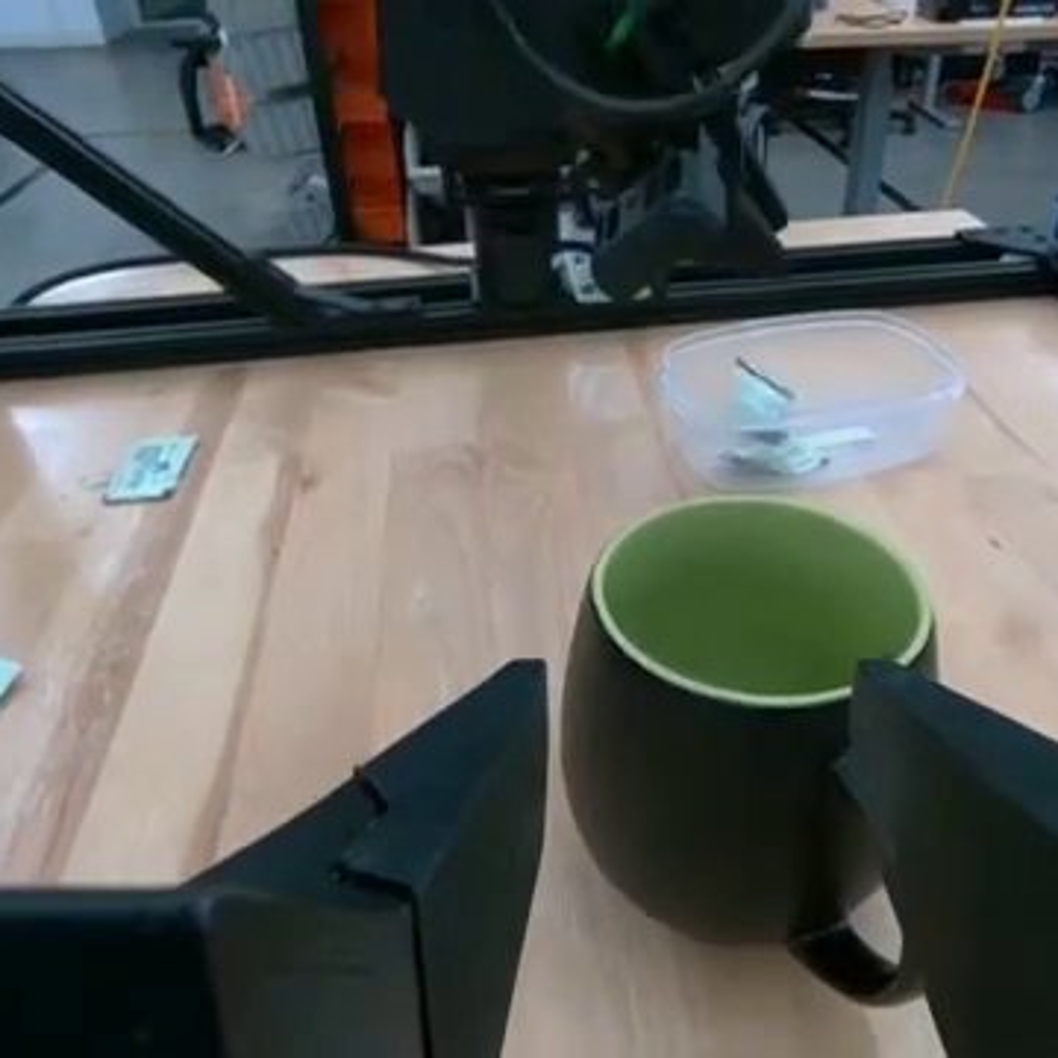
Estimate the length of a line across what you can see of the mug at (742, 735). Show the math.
Physical span ≈ 12.1 cm
Edges: (722, 942), (767, 497)
Span in pixels = √((767 − 722)² + (942 − 497)²) = 447 px
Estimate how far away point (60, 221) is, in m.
3.306
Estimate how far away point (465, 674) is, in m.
0.367
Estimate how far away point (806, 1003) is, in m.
0.259
